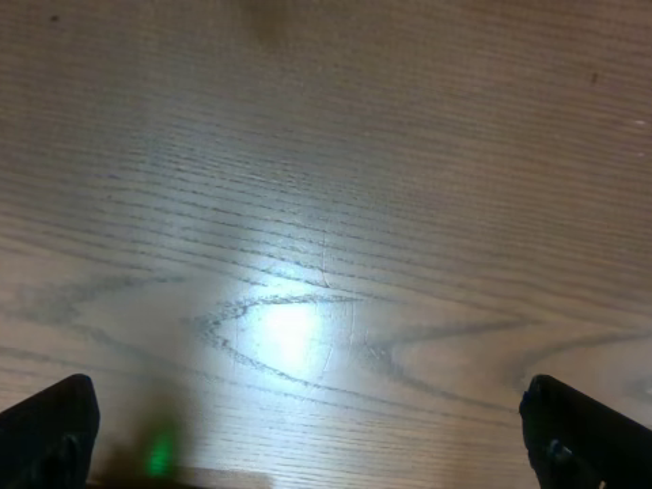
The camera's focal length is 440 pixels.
### i need the depth for the spot at (x=492, y=238)
Use millimetres. Format: JSON
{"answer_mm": 262}

### distance from camera to the spot at (x=241, y=322) in millimetres? Format: JSON
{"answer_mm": 274}

### Measure the straight-line distance from the spot at (x=281, y=290) to the spot at (x=563, y=162). Use millimetres. Format: JSON
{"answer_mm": 173}

### camera to the spot at (x=281, y=290) distance pls
Use millimetres. Format: JSON
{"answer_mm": 266}

### Is the spot at (x=401, y=333) more distant from the camera than 160 millimetres? Format: JSON
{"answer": true}

